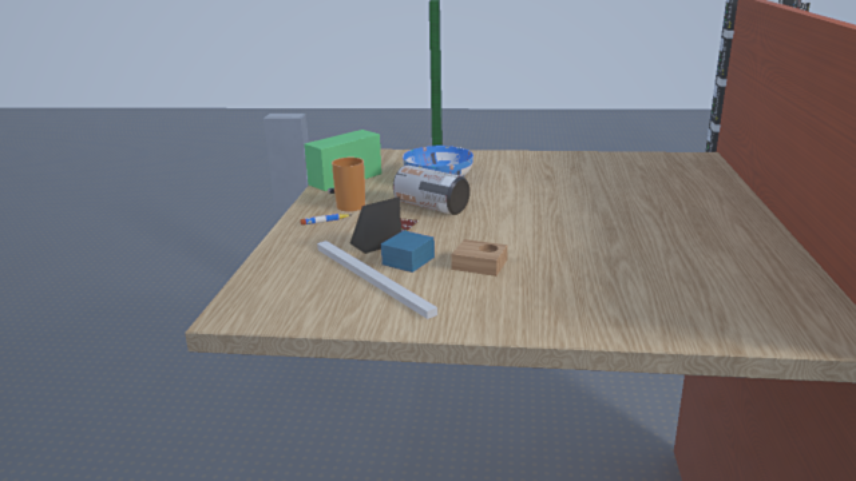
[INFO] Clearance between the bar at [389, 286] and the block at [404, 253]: 2.9 cm
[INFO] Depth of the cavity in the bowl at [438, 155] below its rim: 4.7 cm
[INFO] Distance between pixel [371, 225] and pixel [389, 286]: 14.4 cm
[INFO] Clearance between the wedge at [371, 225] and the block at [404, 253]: 2.5 cm
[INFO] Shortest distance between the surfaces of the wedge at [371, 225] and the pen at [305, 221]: 9.2 cm
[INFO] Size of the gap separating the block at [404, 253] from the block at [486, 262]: 3.7 cm
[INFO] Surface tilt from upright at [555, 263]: 90 deg
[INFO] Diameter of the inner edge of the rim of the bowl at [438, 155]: 13.1 cm
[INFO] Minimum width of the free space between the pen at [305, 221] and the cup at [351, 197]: 2.9 cm
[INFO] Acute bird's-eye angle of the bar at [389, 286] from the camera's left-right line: 52 deg
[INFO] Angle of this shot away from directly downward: 67 deg
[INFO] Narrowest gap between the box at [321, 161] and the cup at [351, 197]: 7.3 cm
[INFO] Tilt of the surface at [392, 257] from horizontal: 90 deg
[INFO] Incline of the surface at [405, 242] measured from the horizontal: 1 deg
